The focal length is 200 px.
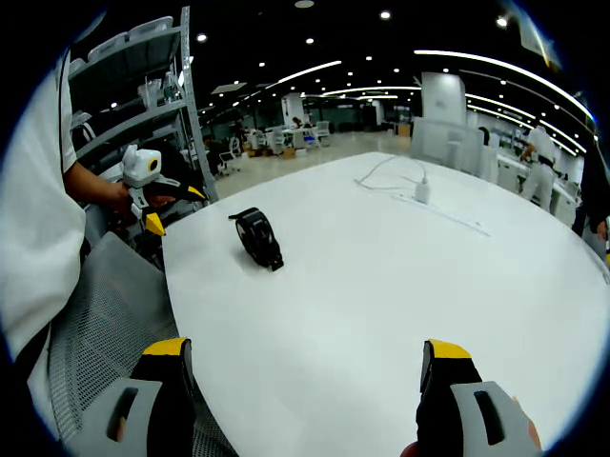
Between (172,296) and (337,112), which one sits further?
(337,112)

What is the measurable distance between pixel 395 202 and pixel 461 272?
26.3cm

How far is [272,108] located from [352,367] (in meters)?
6.015

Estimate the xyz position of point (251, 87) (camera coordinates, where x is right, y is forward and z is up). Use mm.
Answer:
(-1480, 4020, 4074)

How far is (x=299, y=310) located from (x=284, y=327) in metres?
0.032

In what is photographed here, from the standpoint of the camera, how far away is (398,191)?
0.527m

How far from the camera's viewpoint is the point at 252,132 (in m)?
4.434

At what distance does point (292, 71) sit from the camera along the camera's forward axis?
12.080 feet

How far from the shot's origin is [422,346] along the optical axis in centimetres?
18.5

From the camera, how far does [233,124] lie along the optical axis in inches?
177.77

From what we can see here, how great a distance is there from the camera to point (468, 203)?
45.8 centimetres

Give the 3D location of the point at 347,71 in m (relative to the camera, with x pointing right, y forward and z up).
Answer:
(1.022, 3.720, 4.335)

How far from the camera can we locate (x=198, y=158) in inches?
35.63

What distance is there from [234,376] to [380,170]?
29.74 inches

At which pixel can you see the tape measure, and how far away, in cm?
(258, 235), 31.3 cm

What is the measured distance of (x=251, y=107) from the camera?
14.878 ft

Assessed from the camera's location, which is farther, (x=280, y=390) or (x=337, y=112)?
(x=337, y=112)

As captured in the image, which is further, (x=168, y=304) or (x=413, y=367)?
(x=168, y=304)
